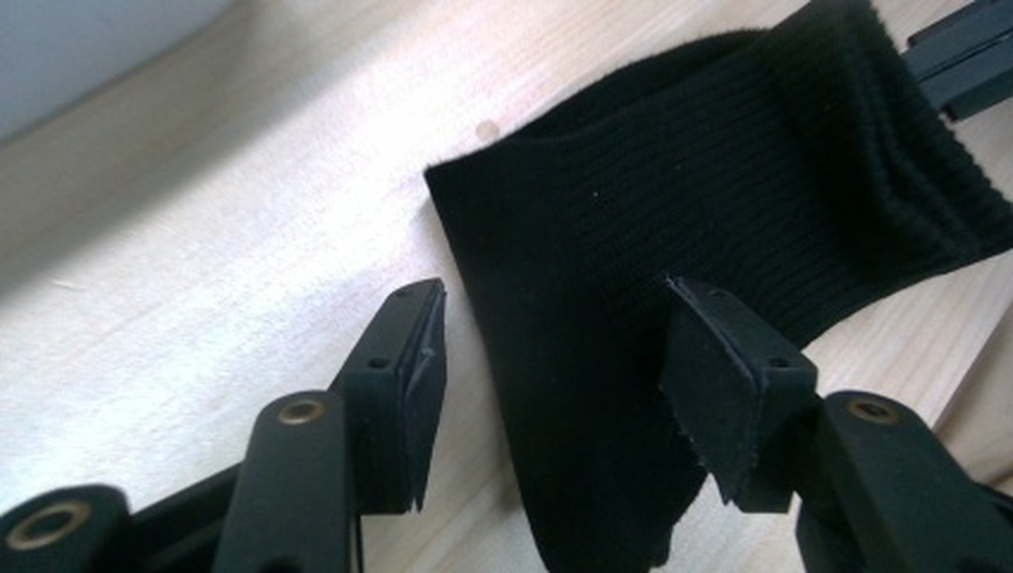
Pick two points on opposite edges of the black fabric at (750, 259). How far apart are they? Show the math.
Real size ≈ 10.8 cm
Edges: (497, 391), (961, 150)
Size in the image = sqrt((961 - 497)^2 + (391 - 150)^2) = 523 px
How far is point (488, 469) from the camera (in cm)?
12.0
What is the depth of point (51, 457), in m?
0.10
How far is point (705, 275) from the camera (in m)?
0.11
